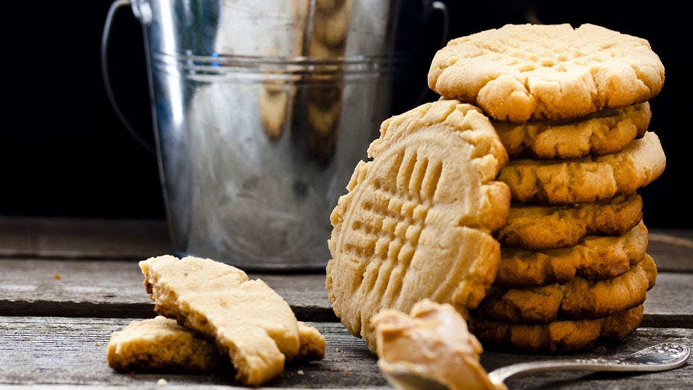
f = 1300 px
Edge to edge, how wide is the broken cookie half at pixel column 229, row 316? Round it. 0.03 meters
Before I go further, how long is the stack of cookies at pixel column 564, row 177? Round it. 0.09 meters
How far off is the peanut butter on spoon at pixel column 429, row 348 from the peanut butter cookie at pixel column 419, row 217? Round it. 0.06 meters
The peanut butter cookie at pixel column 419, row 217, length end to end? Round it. 0.07 meters
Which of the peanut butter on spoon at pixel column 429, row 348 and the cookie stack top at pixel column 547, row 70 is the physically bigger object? the cookie stack top
